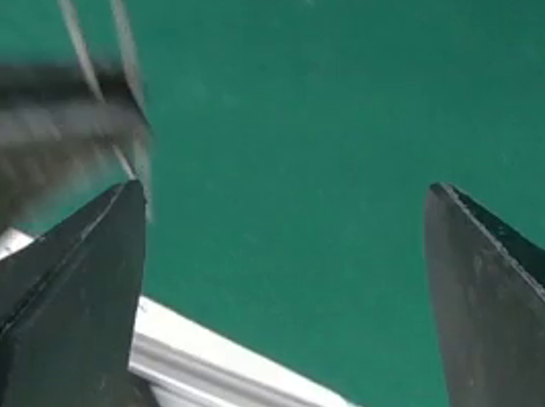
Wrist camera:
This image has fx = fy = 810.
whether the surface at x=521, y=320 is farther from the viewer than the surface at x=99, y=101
Nope

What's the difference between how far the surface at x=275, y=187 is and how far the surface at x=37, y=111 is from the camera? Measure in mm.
213

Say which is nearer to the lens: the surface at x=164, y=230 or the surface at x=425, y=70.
surface at x=425, y=70

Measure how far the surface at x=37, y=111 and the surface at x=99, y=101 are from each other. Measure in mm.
13

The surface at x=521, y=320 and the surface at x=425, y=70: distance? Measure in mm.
209

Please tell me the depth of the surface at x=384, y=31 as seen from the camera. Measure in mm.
289

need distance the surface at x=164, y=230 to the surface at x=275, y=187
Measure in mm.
108

